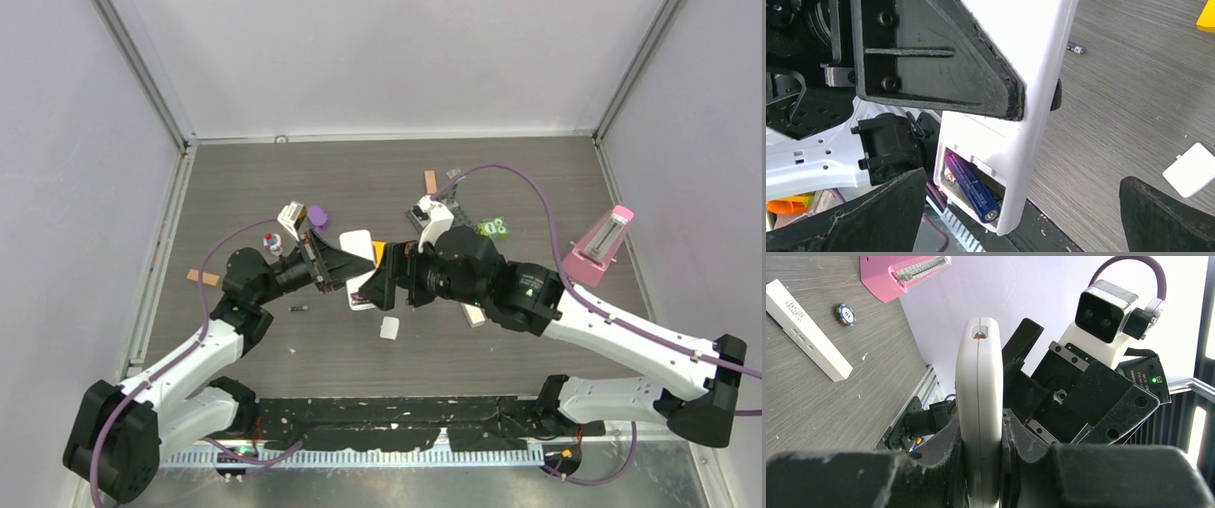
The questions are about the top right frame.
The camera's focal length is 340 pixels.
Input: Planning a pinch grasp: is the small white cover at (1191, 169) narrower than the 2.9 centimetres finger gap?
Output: No
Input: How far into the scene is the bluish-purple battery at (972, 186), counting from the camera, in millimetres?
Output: Approximately 161 millimetres.
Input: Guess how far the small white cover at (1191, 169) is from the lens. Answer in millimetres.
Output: Estimated at 339 millimetres.
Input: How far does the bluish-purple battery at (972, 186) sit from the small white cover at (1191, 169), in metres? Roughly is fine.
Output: Straight line: 0.26 metres.
